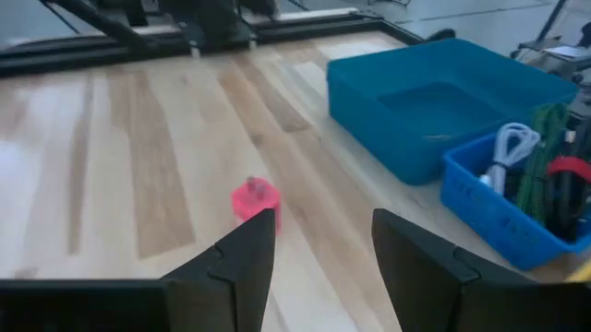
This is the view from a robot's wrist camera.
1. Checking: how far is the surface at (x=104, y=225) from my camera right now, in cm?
26.6 centimetres.
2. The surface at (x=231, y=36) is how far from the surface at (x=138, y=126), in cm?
27.7 centimetres.
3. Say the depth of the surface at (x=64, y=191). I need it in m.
0.293 metres.
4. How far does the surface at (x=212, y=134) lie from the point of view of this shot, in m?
0.372 metres.
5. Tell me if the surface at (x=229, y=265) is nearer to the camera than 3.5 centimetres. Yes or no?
No.
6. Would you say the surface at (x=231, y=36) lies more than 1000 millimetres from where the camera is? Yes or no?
No.
